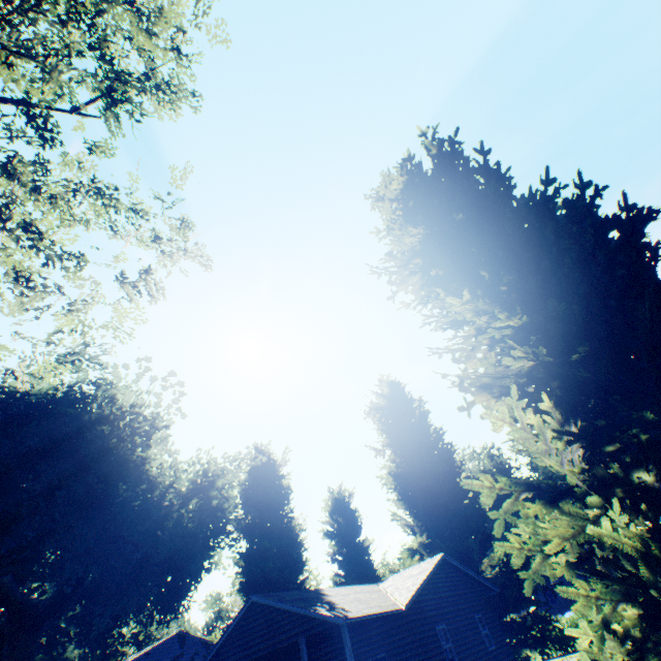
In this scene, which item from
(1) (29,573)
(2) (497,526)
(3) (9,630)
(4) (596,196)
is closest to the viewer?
(2) (497,526)

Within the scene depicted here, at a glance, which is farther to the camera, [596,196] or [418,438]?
[418,438]

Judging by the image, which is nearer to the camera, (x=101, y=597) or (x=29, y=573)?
(x=101, y=597)

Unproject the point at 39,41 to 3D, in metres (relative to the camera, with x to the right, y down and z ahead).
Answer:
(-5.29, -5.25, 6.01)

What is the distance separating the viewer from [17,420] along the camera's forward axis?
965 inches

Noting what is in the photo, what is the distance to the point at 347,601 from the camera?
1619 centimetres

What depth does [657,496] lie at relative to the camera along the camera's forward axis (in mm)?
4684

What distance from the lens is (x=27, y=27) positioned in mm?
6305

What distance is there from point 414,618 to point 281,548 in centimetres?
1427

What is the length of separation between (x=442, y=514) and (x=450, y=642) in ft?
34.5

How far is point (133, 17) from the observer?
4.66 meters

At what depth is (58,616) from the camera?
26.8 meters

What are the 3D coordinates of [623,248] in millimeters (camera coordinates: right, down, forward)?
(5063, -1420, 5715)

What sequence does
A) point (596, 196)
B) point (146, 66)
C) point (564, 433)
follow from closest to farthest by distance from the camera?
point (564, 433) < point (146, 66) < point (596, 196)

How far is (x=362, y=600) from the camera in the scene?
16.6 m

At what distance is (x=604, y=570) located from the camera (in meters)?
5.84

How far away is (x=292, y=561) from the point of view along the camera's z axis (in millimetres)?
26359

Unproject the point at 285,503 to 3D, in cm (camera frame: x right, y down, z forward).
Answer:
(-422, 1625, 3105)

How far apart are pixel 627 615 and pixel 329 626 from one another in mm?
13635

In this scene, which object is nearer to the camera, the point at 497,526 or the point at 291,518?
the point at 497,526

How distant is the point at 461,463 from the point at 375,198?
26.4 m

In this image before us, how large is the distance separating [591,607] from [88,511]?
26936mm

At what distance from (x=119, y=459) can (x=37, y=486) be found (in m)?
4.40
